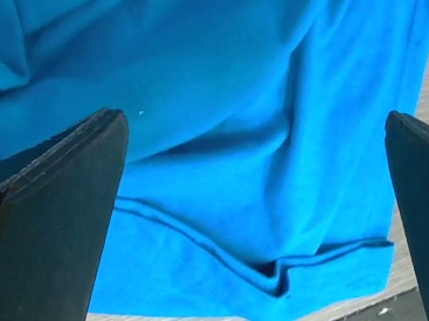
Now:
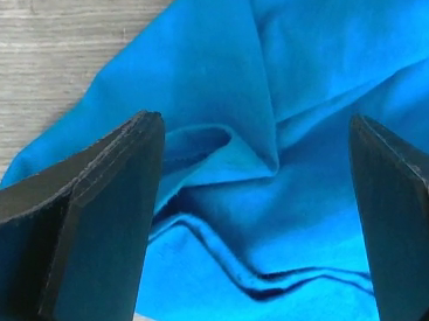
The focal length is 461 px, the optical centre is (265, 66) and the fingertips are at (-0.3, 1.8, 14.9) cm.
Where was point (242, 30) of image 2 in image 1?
out of view
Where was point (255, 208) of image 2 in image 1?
[6, 127]
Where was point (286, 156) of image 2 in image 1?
[39, 68]
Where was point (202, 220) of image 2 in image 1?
out of view
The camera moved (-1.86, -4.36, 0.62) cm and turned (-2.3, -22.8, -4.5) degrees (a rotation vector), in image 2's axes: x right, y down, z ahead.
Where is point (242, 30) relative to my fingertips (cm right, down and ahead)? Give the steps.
Same point in image 1: out of view, so can't triangulate
Depth by eye ≈ 16.5 cm
Right of the camera = (x - centre x) × depth / focal length = (242 - 265) × 16.5 / 461 = -0.8 cm
Down from the camera = (y - centre y) × depth / focal length = (30 - 66) × 16.5 / 461 = -1.3 cm
From the fingertips = (right, down, depth) - fingertips = (-0.8, -1.3, 16.5) - (-0.3, 1.8, 14.9) = (-0.5, -3.1, 1.6) cm
Is that point where the fingertips would close? no
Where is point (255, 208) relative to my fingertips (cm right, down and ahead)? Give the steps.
Same point in image 1: (6, 127)
Lens distortion: small
Corrected for the turn = (6, 127) rotated by (2.3, 22.8, 4.5) degrees = (210, 91)
Shift in y = 91 - 208 = -117 px
Pixels from centre = 91 - 66 = 25 px
Depth = (focal length × move down - pixels from centre × move ahead) / shift = (461 × (-4.36) - 25 × 0.62) / (-117) = (-2009.96 - 15.5) / (-117) = -2025.46 / (-117) = 17.3 cm
Right of the camera = (x - centre x) × depth / focal length = (255 - 265) × 17.3 / 461 = -0.4 cm
Down from the camera = (y - centre y) × depth / focal length = (208 - 66) × 17.3 / 461 = 5.3 cm
From the fingertips = (right, down, depth) - fingertips = (-0.4, 5.3, 17.3) - (-0.3, 1.8, 14.9) = (-0.1, 3.5, 2.4) cm
Is that point where the fingertips would close? no
